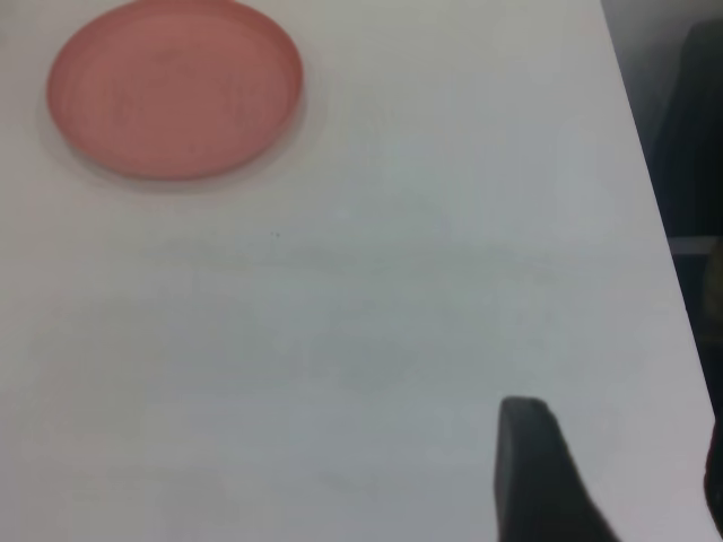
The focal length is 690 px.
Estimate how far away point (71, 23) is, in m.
0.619
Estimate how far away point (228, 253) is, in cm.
50.1
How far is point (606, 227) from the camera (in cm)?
52.4
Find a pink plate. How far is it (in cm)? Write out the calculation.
Position in the image: (170, 89)
Endpoints: (48, 89), (301, 89)
Apparent size = 301 − 48 = 253 px
Real size ≈ 20.4 cm
Distance = focal length × real size ÷ apparent size = 690 × 20.4 ÷ 253 = 55.6 cm
